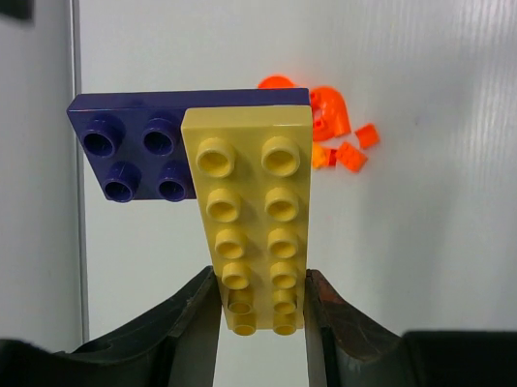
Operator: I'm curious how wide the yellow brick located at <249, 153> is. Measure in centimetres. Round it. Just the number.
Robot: 3
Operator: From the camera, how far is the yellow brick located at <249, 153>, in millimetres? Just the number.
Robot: 95
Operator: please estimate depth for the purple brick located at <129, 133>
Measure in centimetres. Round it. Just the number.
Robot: 10
